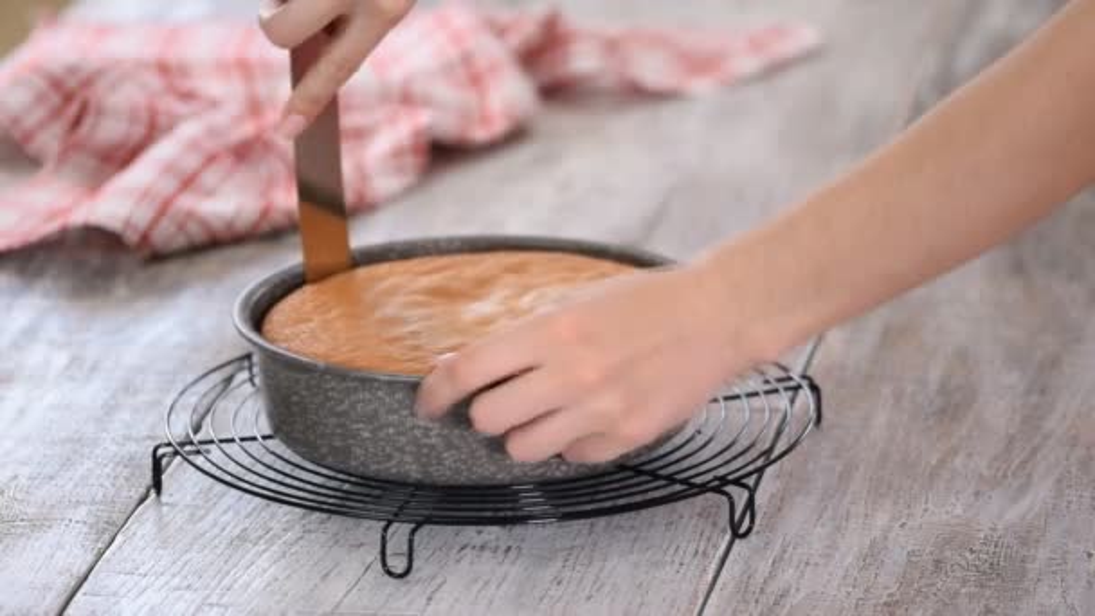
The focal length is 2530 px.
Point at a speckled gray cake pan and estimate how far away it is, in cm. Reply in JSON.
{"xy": [382, 398], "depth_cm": 113.2}
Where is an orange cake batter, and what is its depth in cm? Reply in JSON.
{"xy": [422, 305], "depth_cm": 124.9}
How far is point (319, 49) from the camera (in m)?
1.222
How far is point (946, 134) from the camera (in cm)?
104.0
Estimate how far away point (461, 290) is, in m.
1.272
